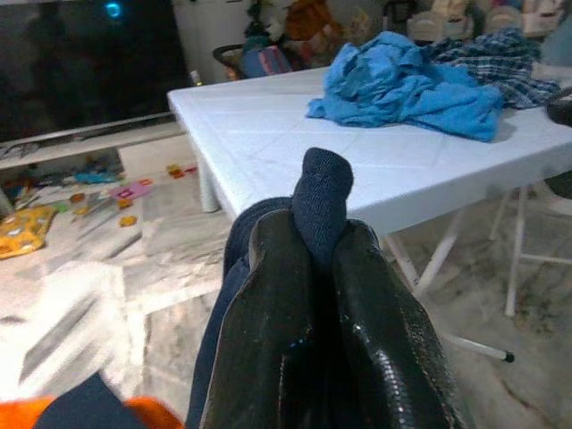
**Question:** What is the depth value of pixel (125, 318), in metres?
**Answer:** Around 1.174 m.

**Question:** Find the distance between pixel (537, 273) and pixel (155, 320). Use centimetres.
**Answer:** Around 128.0 cm.

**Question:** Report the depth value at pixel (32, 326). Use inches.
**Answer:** Around 45.8 in.

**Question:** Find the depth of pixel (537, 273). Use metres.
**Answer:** Around 1.224 m.

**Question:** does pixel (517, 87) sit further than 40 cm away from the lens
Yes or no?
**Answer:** Yes.

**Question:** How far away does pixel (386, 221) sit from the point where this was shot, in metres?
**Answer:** Around 0.362 m.

